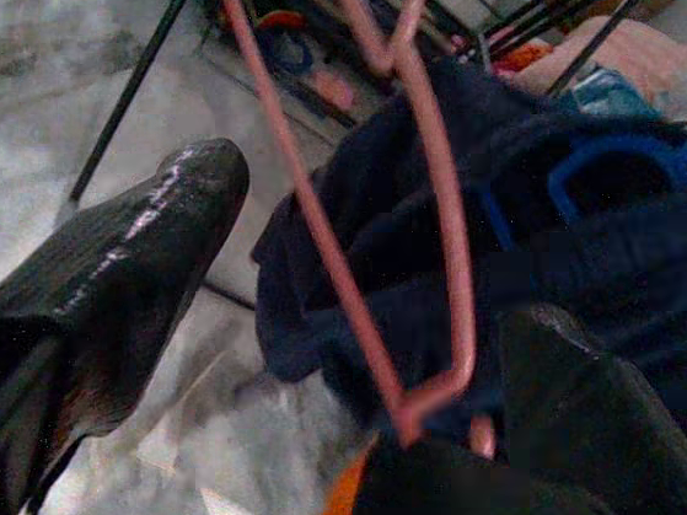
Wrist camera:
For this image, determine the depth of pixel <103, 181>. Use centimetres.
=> around 89 centimetres
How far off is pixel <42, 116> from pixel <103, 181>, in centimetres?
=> around 16 centimetres
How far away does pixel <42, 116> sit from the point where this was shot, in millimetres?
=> around 885 millimetres
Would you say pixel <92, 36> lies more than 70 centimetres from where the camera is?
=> yes
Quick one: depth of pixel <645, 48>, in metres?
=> around 1.10 metres
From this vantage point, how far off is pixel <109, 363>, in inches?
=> around 2 inches
